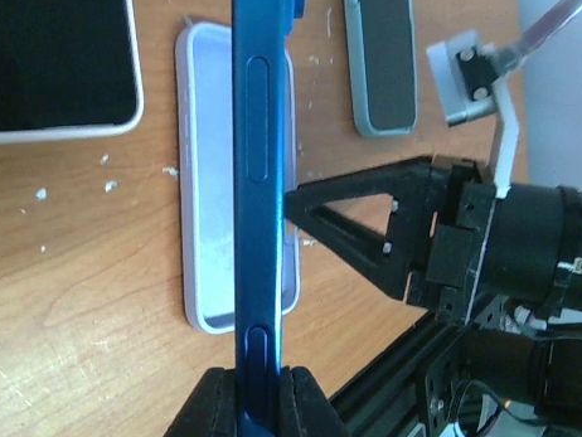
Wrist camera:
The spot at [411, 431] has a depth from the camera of 42 cm.
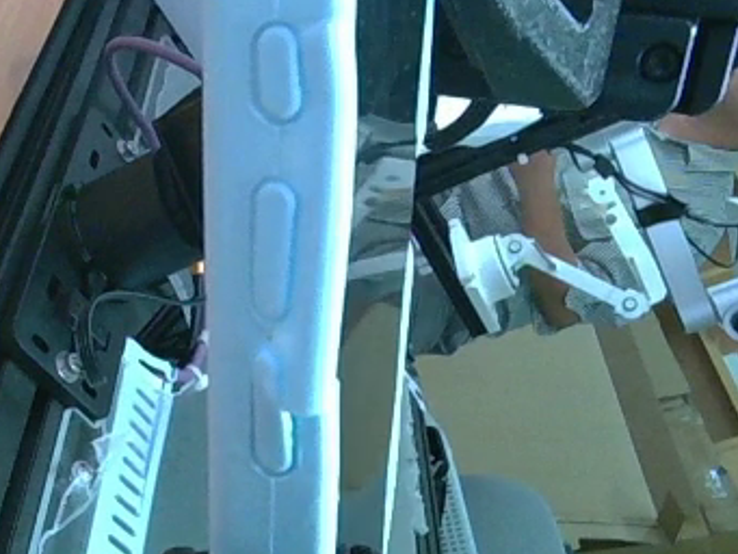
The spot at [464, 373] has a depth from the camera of 379 cm.
